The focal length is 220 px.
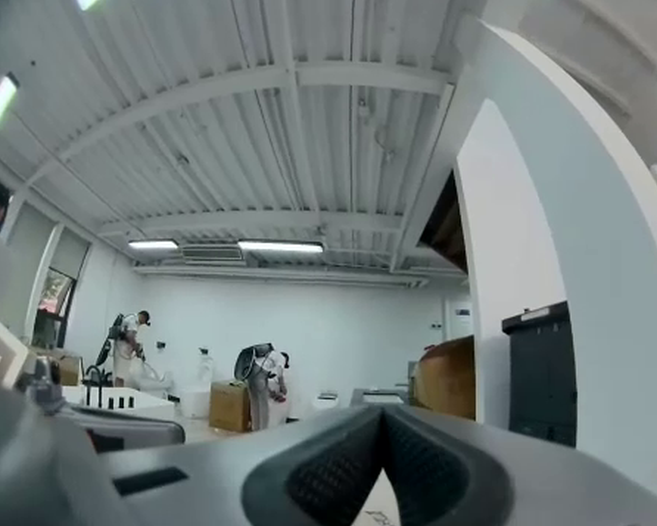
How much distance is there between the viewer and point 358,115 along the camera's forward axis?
172.3 centimetres

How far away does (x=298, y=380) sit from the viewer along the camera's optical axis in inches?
141.74

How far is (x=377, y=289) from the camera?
13.758ft

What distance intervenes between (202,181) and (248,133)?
42.58 inches

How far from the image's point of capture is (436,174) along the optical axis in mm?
1789

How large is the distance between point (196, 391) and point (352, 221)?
144.04 inches

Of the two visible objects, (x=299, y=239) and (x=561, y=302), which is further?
(x=299, y=239)

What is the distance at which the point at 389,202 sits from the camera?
2.63 metres

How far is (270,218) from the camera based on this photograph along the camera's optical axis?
3.05m

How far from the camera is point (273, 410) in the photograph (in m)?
2.84

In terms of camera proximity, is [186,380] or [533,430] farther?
[186,380]

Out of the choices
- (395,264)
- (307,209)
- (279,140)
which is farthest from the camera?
(395,264)

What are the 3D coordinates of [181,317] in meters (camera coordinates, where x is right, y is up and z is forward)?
(-3.138, -1.043, 4.381)

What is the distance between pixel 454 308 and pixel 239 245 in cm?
398.6

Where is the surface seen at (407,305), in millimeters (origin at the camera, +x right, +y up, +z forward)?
(1497, -809, 3982)

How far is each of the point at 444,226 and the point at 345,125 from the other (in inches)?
64.20

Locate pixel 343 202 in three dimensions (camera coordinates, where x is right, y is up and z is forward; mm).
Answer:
(180, 763, 2792)

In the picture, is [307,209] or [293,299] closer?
[307,209]

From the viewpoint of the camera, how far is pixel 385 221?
2806 millimetres

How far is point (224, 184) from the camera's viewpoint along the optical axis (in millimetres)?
2745

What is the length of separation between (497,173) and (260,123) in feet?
6.91

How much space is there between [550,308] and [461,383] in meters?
0.85

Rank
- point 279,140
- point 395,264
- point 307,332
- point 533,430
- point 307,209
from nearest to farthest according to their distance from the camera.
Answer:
point 533,430, point 279,140, point 307,209, point 395,264, point 307,332
